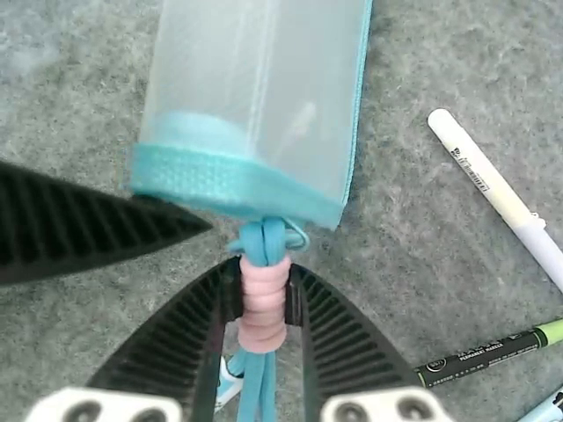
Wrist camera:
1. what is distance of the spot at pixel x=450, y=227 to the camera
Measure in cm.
Roughly 20.8 centimeters.
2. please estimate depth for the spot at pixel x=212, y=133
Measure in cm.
Roughly 12.4 centimeters.
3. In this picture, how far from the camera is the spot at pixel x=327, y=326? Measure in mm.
Roughly 103 millimeters.
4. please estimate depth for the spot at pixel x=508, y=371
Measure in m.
Roughly 0.207 meters.
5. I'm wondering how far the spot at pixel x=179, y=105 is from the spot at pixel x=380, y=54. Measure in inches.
Roughly 5.0 inches.
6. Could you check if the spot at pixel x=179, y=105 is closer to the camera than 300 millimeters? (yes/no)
Yes.
